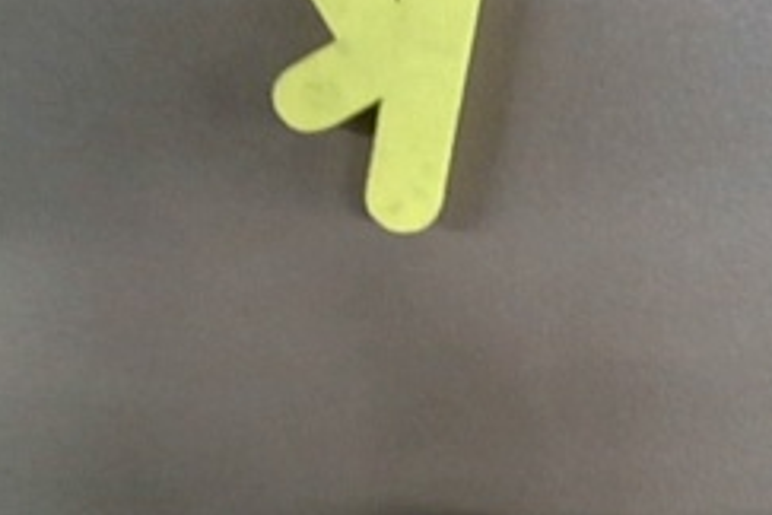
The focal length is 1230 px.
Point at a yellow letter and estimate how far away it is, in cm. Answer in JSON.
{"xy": [395, 58], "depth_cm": 13.6}
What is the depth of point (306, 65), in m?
0.136
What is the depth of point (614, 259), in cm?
14.7
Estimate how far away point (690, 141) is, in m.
0.145
